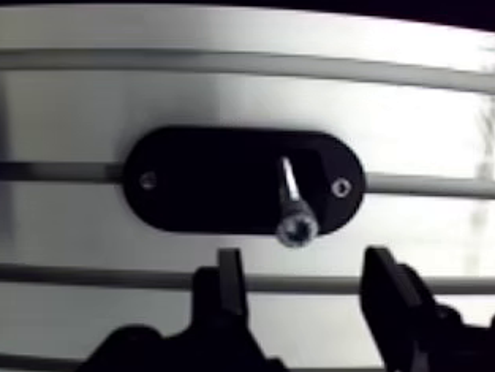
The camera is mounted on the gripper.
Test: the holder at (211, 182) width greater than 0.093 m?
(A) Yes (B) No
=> (B)
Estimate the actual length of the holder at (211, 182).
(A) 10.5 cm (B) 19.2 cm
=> (A)
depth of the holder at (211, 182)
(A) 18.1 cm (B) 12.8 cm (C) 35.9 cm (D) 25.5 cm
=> (D)
